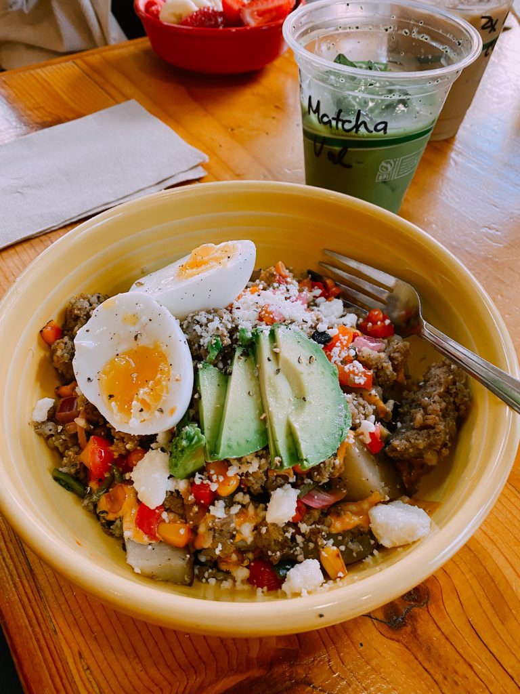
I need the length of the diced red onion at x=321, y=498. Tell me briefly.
It measures roughly 1.7 centimeters.
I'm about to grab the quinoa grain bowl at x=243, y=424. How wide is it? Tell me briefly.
Close to 15.2 centimeters.
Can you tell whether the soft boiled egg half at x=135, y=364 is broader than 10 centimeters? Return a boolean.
false
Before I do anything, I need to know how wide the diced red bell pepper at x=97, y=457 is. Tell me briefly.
1.3 centimeters or so.
